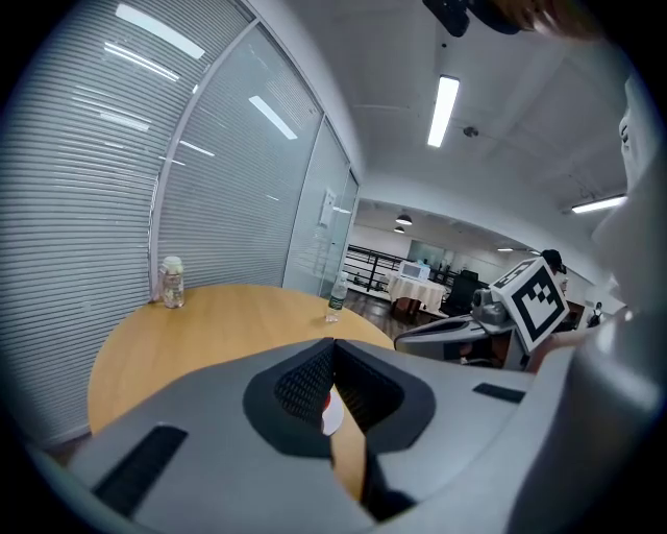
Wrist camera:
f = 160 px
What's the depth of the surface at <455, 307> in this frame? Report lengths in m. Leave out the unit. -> 2.35
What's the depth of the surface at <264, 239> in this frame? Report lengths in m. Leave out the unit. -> 1.12
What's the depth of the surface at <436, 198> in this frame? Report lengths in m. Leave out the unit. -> 2.74
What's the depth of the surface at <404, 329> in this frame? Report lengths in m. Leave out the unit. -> 2.25
